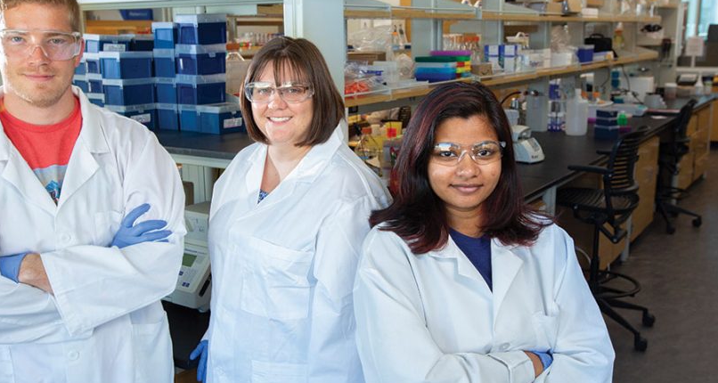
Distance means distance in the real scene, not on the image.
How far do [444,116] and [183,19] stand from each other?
1347 mm

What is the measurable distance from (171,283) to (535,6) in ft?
12.2

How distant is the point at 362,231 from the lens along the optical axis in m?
1.61

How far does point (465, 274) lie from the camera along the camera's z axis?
1.44 m

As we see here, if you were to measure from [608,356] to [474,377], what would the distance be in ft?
1.06

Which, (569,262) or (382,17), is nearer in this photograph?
(569,262)

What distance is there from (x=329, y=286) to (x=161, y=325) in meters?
0.45

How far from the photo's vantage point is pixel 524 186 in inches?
125

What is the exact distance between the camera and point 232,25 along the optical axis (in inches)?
127

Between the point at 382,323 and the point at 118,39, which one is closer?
the point at 382,323

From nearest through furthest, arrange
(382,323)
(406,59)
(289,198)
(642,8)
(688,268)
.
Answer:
(382,323), (289,198), (406,59), (688,268), (642,8)

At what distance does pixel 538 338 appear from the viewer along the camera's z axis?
145 centimetres

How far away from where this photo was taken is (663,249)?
522 centimetres

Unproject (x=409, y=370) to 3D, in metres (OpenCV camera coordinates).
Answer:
(0.10, 0.34, 1.32)

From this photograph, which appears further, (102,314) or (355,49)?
(355,49)

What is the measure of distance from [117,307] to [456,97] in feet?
2.85

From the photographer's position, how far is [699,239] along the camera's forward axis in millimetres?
5472

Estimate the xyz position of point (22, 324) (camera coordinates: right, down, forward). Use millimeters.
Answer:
(-705, 279, 1455)

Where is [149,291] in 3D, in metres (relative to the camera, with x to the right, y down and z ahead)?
(-0.48, 0.23, 1.58)

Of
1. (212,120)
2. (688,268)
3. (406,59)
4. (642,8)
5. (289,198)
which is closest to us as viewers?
(289,198)

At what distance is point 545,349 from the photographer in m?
1.45

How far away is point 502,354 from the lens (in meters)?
1.39

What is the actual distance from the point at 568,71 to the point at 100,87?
3433 millimetres
